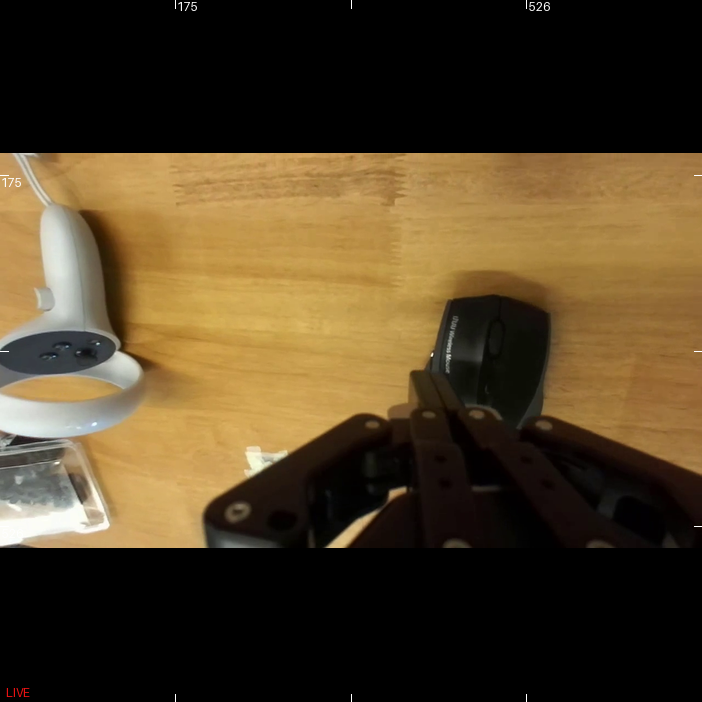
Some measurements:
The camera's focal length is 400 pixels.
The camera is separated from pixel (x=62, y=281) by 25cm.
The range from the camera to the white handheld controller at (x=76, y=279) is 25cm.
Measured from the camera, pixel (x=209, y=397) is 31cm away.
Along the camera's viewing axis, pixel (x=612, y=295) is 21cm out.
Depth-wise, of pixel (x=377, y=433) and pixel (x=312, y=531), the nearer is pixel (x=312, y=531).
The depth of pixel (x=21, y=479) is 37cm.
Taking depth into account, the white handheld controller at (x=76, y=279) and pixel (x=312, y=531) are 24cm apart.
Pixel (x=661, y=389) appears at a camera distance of 22cm.
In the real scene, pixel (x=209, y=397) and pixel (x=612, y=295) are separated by 27cm, point to point.
